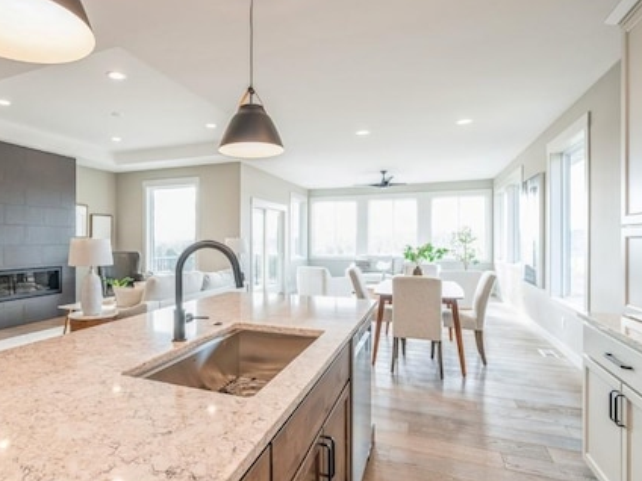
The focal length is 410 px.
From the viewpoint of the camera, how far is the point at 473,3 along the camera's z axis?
2479mm

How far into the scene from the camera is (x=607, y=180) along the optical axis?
3.67 meters

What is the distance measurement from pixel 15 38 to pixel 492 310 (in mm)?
7541

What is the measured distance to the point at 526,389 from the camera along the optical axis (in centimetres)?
373

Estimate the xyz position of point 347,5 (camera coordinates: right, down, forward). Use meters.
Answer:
(0.13, -1.34, 2.38)

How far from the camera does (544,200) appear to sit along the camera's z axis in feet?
17.8

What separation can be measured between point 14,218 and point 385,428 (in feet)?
17.7

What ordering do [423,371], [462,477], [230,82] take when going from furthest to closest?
[423,371], [230,82], [462,477]

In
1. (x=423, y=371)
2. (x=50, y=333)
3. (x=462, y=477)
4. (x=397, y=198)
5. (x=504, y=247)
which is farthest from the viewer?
(x=397, y=198)

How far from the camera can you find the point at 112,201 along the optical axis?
7.38 m

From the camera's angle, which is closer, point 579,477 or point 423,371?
point 579,477

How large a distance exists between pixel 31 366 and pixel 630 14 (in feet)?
10.2

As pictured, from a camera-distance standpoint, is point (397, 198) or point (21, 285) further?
point (397, 198)

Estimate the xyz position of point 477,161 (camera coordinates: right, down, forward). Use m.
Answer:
(2.56, -1.35, 7.42)

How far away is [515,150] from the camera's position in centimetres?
660

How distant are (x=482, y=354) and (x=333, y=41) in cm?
323

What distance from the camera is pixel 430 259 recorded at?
7273mm

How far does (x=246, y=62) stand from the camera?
3.04 m

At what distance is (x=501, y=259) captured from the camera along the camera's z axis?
28.8ft

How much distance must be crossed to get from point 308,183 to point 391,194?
204cm

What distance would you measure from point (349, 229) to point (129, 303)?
7.01 meters

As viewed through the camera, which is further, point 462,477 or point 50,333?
point 50,333

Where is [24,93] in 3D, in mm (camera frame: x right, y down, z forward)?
(-3069, -1533, 3821)
